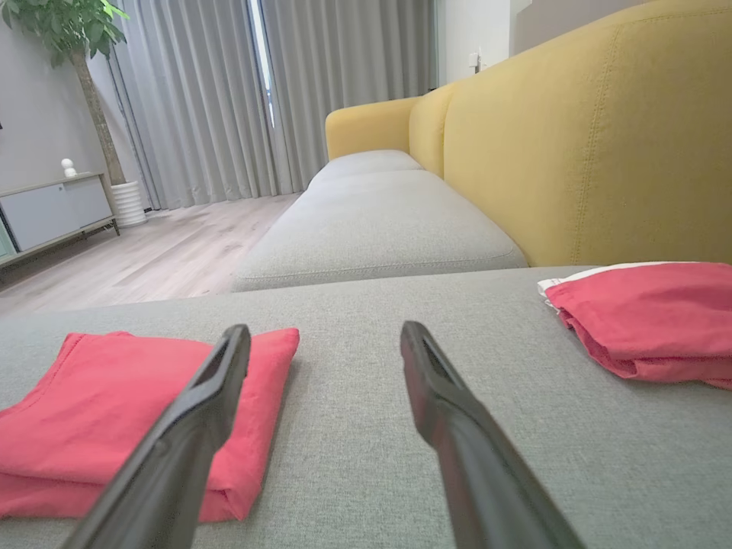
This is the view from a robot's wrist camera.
which nearer the spot at x=120, y=314 vs the spot at x=269, y=357: spot at x=269, y=357
the spot at x=138, y=215-the spot at x=546, y=410 closer to camera: spot at x=546, y=410
the spot at x=461, y=43 distance from lens (meters): 2.42
the spot at x=627, y=300 distance from viewpoint (meters): 0.31
direct distance the spot at x=165, y=272–the spot at x=138, y=215 (meters): 1.66
lens-to-spot at x=165, y=272 distance (meters): 1.82
